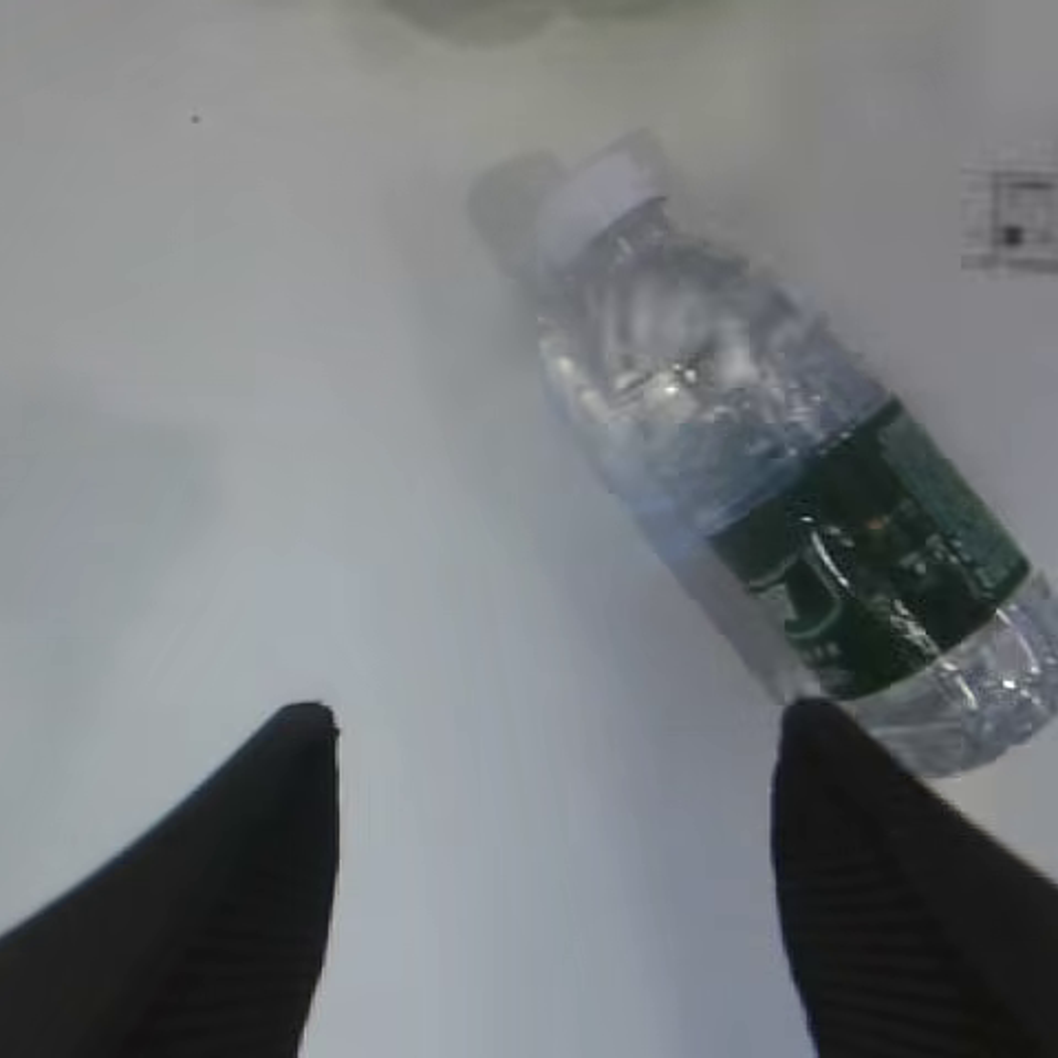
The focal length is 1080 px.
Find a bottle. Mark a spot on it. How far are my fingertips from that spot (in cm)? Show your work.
Where the fingertips would meet: at (559, 778), depth ~ 12.0 cm
Bottle: at (792, 463), depth ~ 25.5 cm
Ahead = object depth - fingertip depth = 25.5 - 12.0 = 13.5 cm
Right of the fingertips ~ 5.7 cm
Down from the fingertips ~ -3.8 cm
Straight-line distance = sqrt(ahead**2 + right**2 + down**2) = sqrt(13.5**2 + 5.7**2 + (-3.8)**2) = 15.1 cm
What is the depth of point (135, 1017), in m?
0.065
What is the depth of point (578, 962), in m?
0.293
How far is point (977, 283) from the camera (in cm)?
31.9
